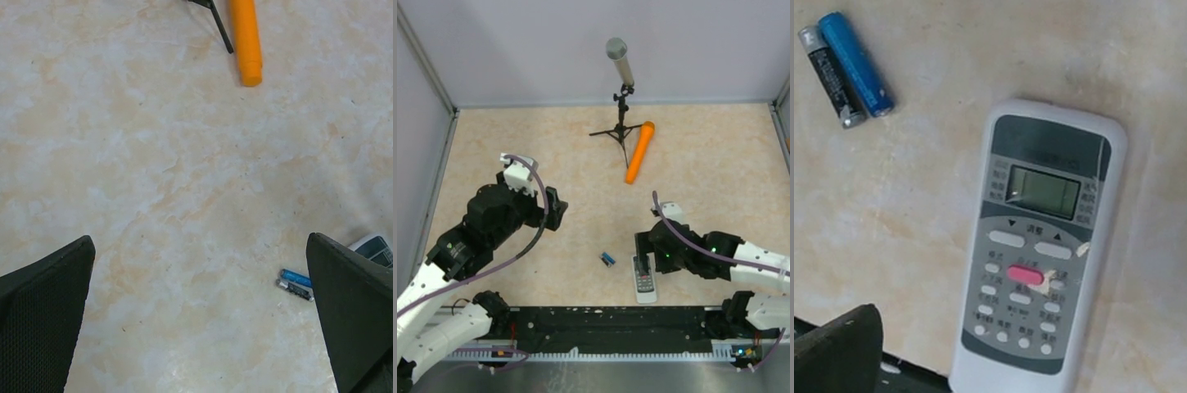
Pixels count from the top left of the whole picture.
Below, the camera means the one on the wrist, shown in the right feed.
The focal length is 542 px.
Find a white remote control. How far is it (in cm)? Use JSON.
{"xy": [1036, 262], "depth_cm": 21.3}
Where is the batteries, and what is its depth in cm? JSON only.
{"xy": [846, 68], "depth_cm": 21.7}
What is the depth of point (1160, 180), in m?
0.210
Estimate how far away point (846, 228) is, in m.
0.248
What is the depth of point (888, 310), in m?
0.255
